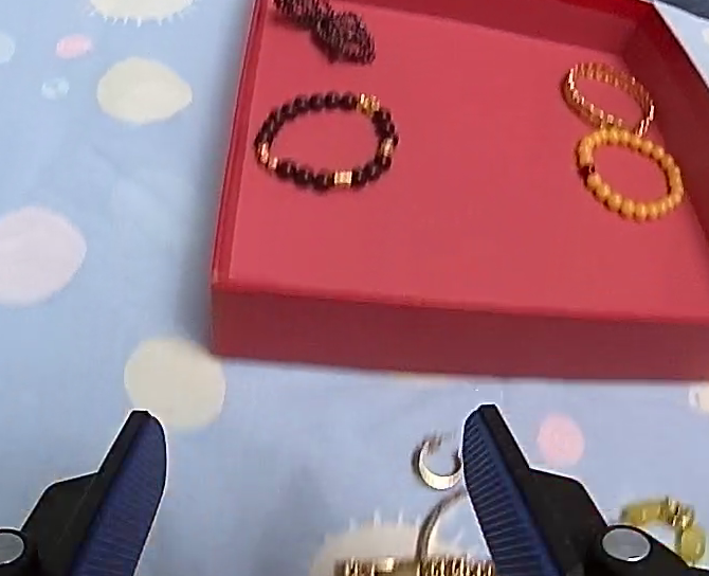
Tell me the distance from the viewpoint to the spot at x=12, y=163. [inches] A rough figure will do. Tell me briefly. The depth is 10 inches.
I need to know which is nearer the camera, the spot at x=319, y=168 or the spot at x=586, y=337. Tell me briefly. That's the spot at x=586, y=337.
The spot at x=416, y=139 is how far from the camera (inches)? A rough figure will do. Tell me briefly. Approximately 12 inches.
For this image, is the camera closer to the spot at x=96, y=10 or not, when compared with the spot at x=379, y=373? No.
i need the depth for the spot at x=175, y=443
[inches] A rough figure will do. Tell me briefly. Roughly 8 inches from the viewpoint.
